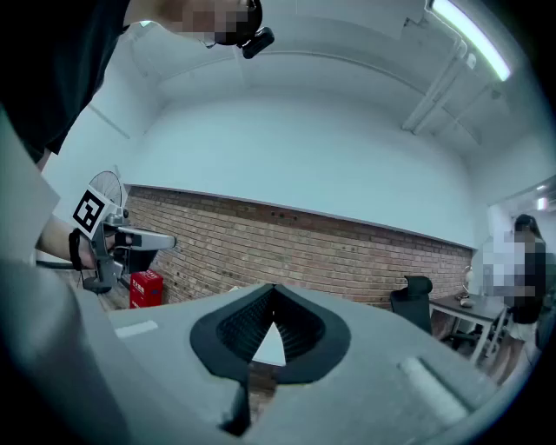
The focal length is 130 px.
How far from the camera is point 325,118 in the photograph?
0.899m

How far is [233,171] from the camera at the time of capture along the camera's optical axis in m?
1.031

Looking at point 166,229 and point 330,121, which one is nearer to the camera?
point 330,121

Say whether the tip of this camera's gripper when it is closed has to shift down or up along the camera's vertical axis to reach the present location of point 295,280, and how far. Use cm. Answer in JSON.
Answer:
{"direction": "down", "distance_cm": 40.4}

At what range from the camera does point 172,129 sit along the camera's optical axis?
108.5 centimetres

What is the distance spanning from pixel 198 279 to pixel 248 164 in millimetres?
1109

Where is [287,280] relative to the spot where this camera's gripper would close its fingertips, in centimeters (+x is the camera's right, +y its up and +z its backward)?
(7.6, -40.6, -85.7)

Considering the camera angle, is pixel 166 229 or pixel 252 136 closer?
pixel 252 136

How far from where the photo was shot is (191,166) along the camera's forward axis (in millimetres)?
1086

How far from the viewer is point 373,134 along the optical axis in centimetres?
85.3

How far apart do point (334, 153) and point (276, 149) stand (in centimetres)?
45.6

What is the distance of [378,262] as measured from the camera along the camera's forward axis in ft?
2.918

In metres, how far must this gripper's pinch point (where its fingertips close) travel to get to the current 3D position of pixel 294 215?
0.909

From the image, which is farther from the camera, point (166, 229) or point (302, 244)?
point (166, 229)

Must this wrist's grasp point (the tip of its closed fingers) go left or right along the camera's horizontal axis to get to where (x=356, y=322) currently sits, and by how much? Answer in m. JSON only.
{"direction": "right", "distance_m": 0.047}

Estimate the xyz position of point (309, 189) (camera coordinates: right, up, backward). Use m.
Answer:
(0.240, 0.245, -0.964)

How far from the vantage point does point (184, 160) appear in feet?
3.587

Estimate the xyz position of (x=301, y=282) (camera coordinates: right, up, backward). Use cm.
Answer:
(17.6, -47.0, -94.9)

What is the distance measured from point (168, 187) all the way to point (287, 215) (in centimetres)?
129.1

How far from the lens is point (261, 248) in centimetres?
101.3

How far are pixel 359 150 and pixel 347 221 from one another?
0.587 meters

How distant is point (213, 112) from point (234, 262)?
145.8 cm

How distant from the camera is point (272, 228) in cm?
101.5

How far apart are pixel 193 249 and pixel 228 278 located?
0.439 meters

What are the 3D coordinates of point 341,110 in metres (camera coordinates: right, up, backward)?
(0.553, 0.961, -0.871)
